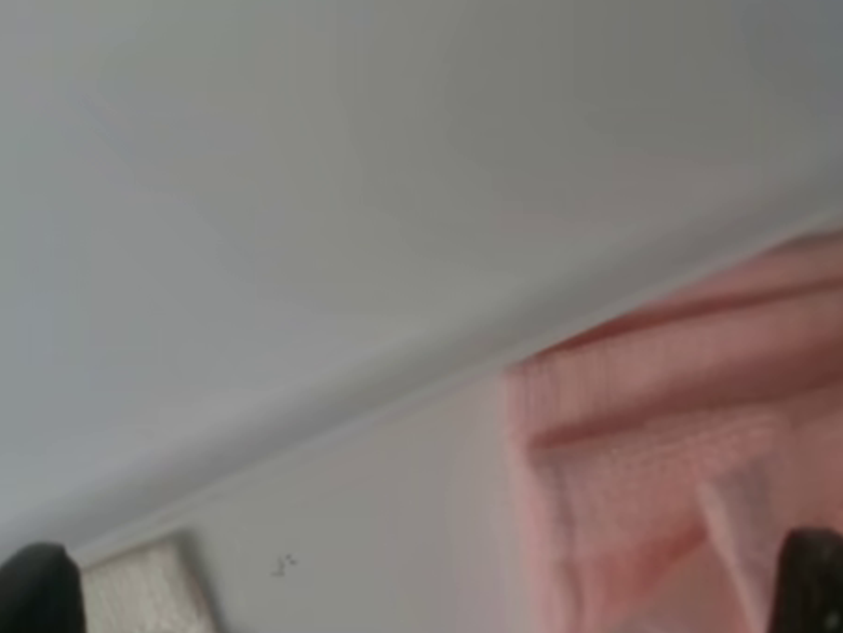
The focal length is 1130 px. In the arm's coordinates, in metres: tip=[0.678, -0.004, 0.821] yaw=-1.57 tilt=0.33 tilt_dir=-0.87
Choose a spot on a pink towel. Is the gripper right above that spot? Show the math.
Pink towel: at (752, 406)
Going straight down, the gripper lands at: (283, 383)
Gap right in the image ≈ 0.091 m
Gap up in the image ≈ -0.010 m
Image right, in the arm's axes = (cos(yaw), sin(yaw)) = (cos(-1.57), sin(-1.57)) = (0.001, -1.000)
Image up, in the arm's axes = (-sin(yaw), cos(yaw)) = (1.000, 0.001)
Move = gap right * image right + gap up * image up = 0.091 * (0.001, -1.000) + (-0.010) * (1.000, 0.001) = (-0.010, -0.091) m
New position = tip + move = (0.678, -0.004) + (-0.010, -0.091) = (0.668, -0.095) m
Length of the move = sqrt((-0.010)^2 + (-0.091)^2) = 0.092 m
Lined up (within 0.02 m)? 0.092 >= 0.02, so no
